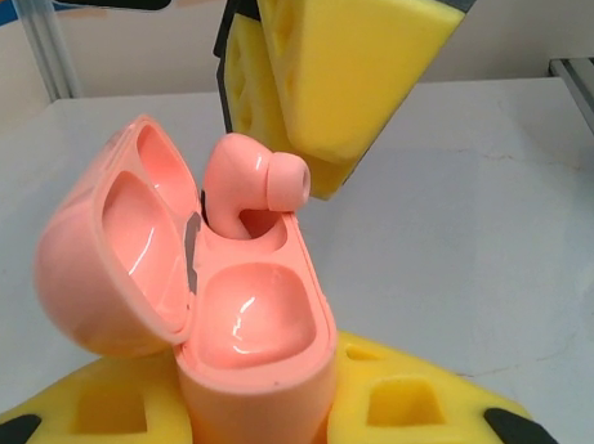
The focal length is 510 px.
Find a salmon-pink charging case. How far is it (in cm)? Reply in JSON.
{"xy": [244, 318], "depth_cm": 7.4}
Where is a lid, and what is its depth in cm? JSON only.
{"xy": [115, 281], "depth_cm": 6.1}
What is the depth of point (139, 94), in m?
0.823
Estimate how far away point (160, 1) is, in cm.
17.0
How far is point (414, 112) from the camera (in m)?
0.543
